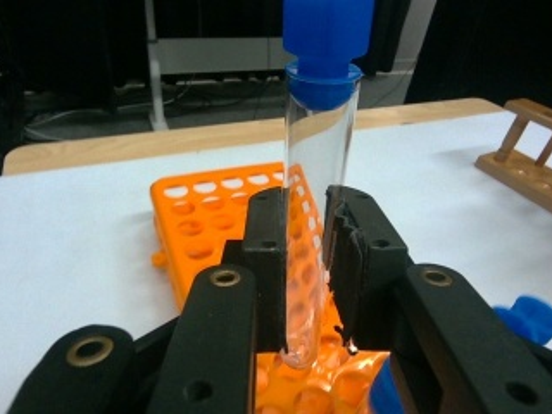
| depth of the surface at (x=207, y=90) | 217 cm |
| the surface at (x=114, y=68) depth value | 196 cm |
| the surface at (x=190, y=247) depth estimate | 24 cm |
